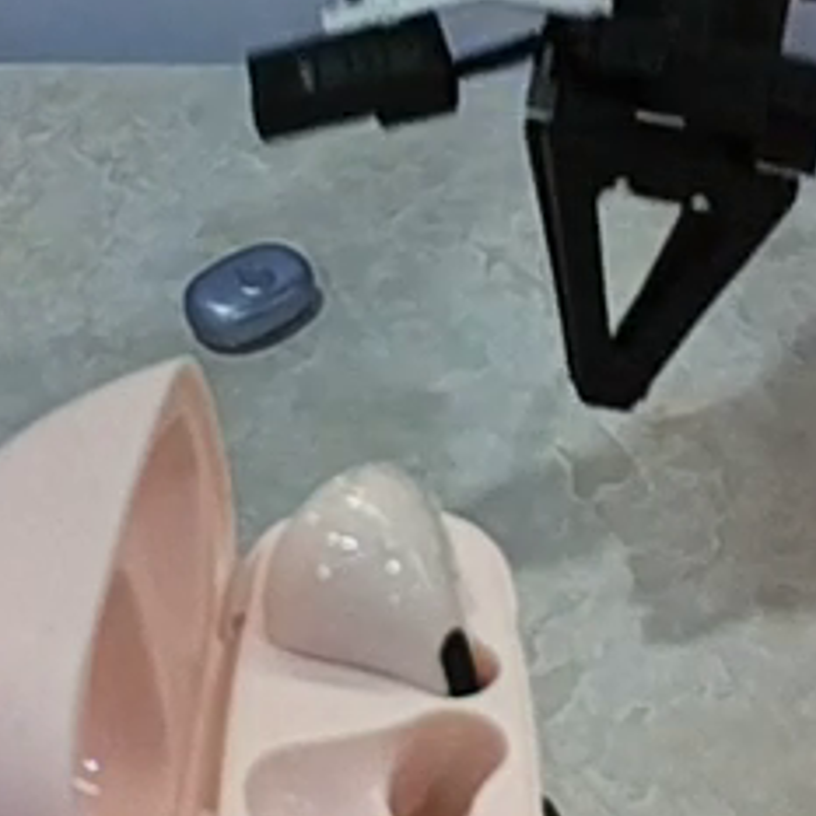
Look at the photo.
> To decrease the gap between the case lid and the earbud at (358, 593) by moving only the case lid, do I sweep it left or right in the image?
right
> Which half of a non-mirrored copy of this photo contains the case lid, right or left?
left
> If you covered the left half of this photo with your hand, would most of the pink charging case at (117, 751) still be visible?
no
